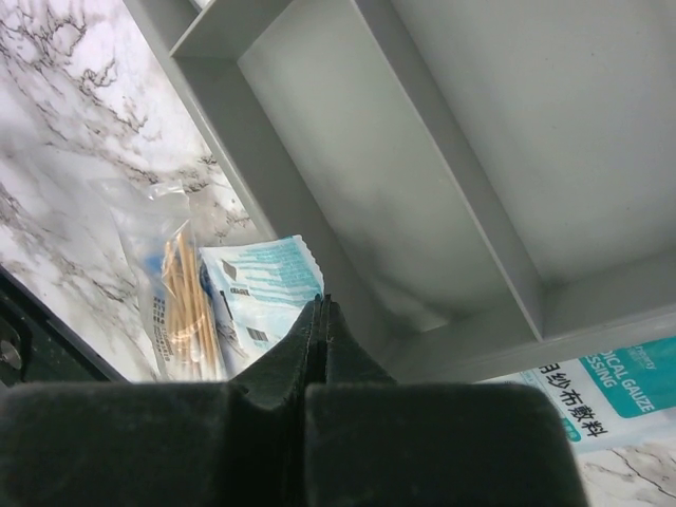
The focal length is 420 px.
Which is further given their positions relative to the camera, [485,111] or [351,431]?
[485,111]

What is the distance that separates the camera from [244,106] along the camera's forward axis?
0.166 metres

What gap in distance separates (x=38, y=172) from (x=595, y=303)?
0.321 m

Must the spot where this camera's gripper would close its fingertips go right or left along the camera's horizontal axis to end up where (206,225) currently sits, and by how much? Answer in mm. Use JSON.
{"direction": "left", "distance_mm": 64}

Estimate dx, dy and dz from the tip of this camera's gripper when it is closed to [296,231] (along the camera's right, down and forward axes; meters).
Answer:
(-0.011, -0.029, 0.010)

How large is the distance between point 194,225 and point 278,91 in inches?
3.43

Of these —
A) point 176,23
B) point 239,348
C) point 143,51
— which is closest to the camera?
point 176,23

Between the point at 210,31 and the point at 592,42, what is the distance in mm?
122

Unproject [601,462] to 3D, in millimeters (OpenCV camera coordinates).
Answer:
(101, 80, 158)

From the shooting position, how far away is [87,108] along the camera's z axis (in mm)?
228

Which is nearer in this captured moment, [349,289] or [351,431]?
[351,431]

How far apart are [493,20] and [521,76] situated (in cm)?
1.9

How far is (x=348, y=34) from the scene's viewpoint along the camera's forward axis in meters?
0.149

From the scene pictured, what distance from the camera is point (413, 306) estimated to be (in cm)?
17.3

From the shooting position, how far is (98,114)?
0.738 feet

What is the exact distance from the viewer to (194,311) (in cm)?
22.8

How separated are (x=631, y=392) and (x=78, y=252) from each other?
0.316 m

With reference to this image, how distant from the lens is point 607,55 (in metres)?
0.116

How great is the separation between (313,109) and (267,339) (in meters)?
0.109

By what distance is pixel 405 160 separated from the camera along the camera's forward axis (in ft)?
0.507

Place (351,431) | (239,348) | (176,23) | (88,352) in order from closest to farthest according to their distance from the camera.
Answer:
(351,431) → (176,23) → (239,348) → (88,352)

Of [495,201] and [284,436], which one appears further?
[495,201]

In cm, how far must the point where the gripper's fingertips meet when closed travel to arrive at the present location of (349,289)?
2.4

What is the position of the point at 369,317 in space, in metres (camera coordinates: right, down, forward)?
(0.012, 0.026, 0.174)

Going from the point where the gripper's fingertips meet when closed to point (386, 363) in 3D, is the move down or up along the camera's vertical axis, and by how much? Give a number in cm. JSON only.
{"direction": "down", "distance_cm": 2.4}

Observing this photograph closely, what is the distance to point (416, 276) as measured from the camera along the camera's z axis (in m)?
0.168

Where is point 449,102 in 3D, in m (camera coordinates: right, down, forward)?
(0.037, -0.052, 0.141)
